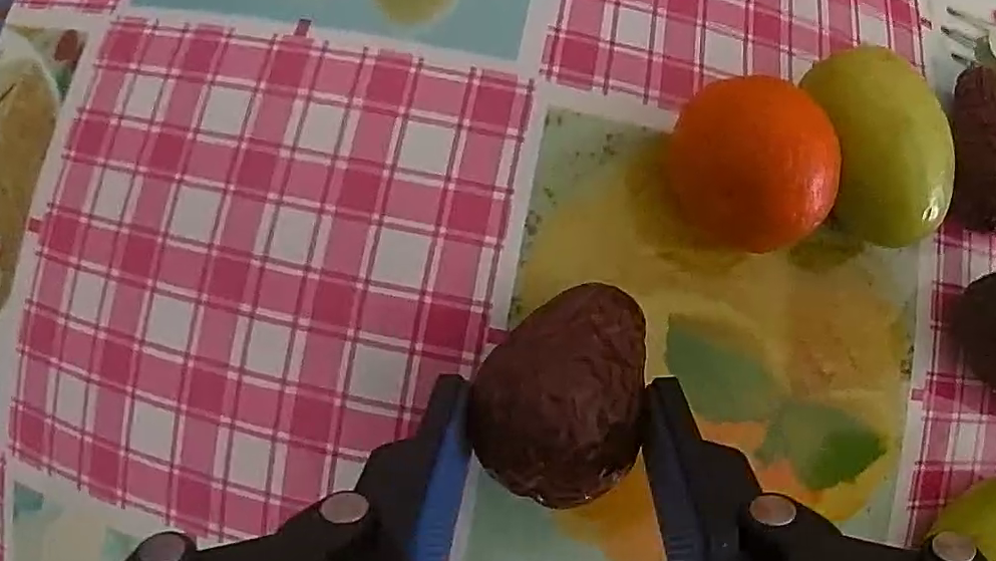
The dark brown wrinkled avocado at (553, 408) is roughly 3 cm across.
The actual distance between the green fruit at (888, 118) and the small orange at (753, 155) is close to 4 cm.
The camera is separated from the small orange at (753, 155) by 12 cm.
The nearer to the camera, of the green fruit at (888, 118) and the dark brown wrinkled avocado at (553, 408), is the dark brown wrinkled avocado.
